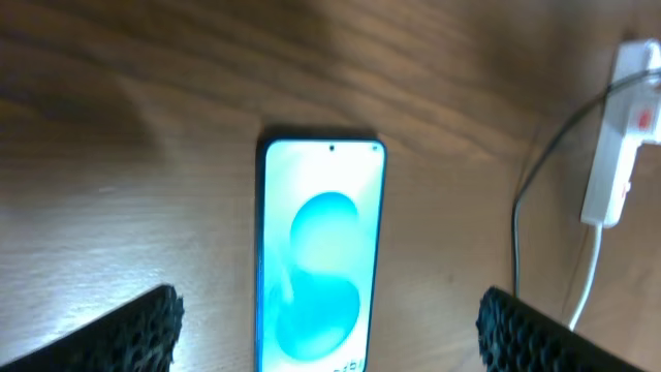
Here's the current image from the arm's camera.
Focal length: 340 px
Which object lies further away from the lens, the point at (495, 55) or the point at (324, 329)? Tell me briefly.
Probably the point at (495, 55).
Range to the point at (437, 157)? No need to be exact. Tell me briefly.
The depth is 0.23 meters.
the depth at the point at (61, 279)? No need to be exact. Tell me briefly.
About 0.12 meters from the camera.
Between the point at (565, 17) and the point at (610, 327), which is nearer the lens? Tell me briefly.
That's the point at (565, 17).
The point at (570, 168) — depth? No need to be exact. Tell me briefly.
Somewhere near 0.36 meters.
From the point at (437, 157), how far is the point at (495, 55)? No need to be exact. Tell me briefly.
Best guess: 0.09 meters.
